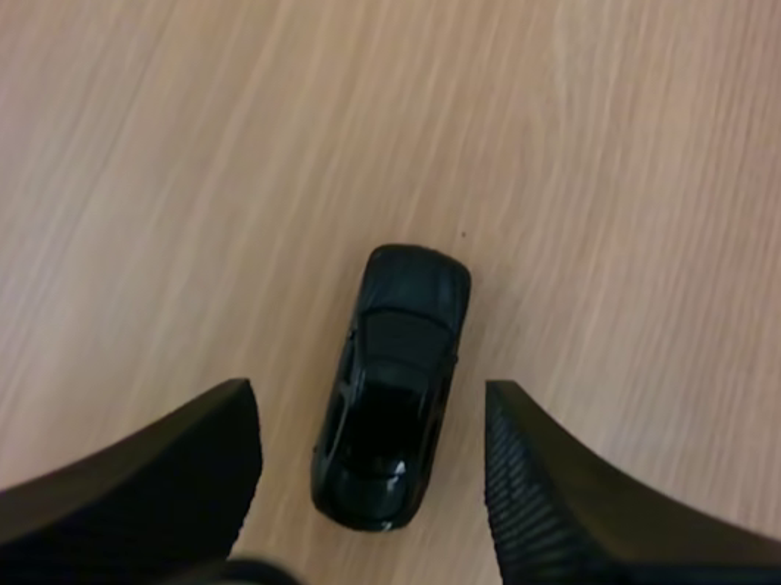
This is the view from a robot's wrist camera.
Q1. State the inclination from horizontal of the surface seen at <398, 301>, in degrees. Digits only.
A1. 9

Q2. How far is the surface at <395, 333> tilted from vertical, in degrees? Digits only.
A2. 64

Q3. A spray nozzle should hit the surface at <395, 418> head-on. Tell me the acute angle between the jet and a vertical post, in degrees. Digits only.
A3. 22

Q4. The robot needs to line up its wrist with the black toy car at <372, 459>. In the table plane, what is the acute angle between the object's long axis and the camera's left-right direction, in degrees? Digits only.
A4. 75

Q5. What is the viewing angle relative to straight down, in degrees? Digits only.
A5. 3

